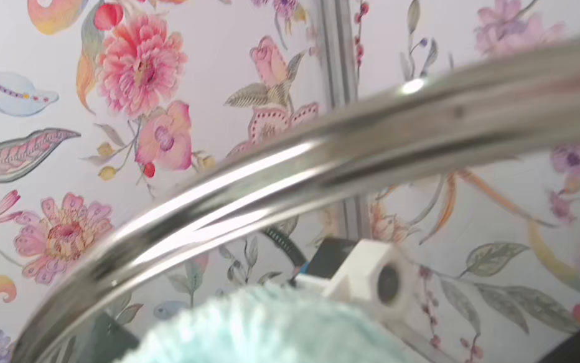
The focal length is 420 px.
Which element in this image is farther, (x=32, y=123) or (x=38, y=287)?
(x=38, y=287)

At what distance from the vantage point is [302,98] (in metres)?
0.69

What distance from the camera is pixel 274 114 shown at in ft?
2.21

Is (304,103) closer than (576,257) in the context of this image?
No

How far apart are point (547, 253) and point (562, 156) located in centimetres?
10.6

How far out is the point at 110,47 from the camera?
519 millimetres

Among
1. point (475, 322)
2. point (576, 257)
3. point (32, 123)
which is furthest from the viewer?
point (475, 322)

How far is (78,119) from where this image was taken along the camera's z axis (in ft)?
1.69

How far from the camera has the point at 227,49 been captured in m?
0.61

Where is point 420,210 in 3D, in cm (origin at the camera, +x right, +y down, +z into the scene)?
(17.2, 4.1, 67.8)

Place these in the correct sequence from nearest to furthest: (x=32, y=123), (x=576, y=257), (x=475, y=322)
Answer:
1. (x=32, y=123)
2. (x=576, y=257)
3. (x=475, y=322)

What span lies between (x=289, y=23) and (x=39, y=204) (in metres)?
0.44

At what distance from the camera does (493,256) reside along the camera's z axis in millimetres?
606

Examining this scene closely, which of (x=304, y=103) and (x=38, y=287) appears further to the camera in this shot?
(x=304, y=103)

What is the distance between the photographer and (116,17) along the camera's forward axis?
51.6cm

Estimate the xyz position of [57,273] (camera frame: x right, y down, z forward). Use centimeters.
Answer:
(-33.8, 12.6, 54.2)

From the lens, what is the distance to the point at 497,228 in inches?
23.25

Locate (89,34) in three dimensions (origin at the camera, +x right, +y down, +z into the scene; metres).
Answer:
(-0.258, -0.181, 0.502)

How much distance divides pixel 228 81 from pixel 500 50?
312 mm

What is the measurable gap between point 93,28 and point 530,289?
1.974 ft

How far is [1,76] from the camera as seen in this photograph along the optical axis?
17.77 inches

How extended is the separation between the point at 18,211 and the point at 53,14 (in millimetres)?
249

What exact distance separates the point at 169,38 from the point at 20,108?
0.724ft
